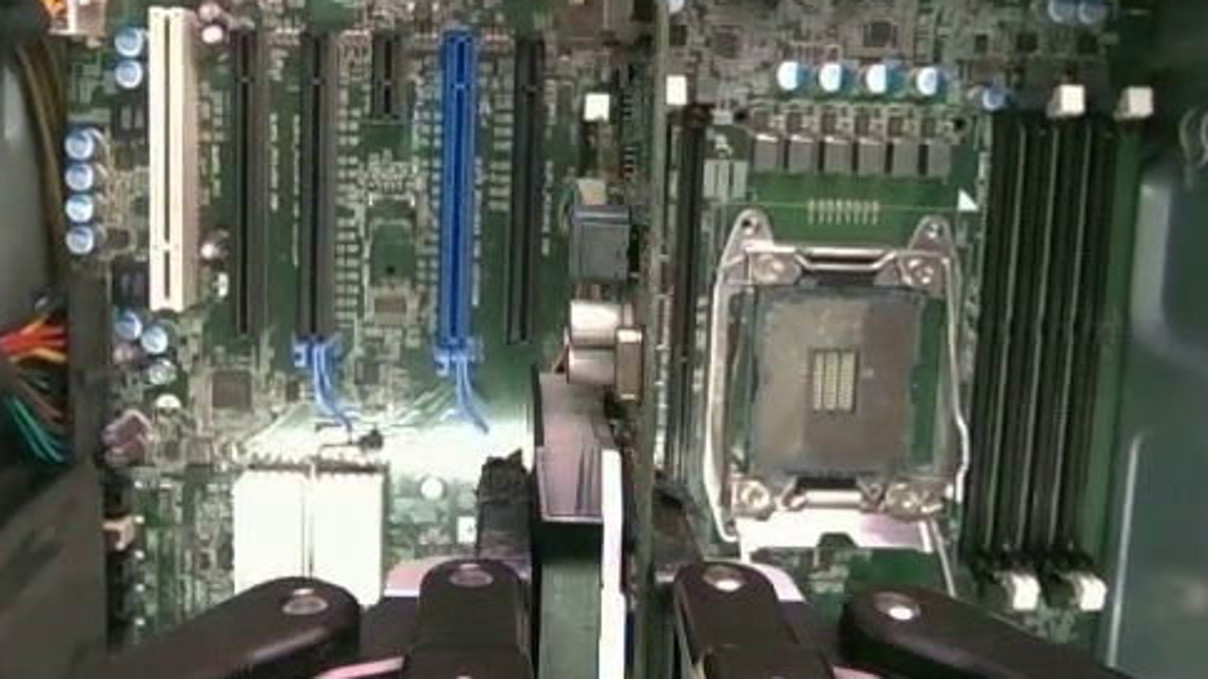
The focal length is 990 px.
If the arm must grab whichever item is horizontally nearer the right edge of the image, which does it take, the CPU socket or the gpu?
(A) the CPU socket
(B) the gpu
A

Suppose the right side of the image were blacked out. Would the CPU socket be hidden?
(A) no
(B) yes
B

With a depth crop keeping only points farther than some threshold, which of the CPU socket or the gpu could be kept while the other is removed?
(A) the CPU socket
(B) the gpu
A

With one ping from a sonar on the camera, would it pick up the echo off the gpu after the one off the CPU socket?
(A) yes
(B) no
B

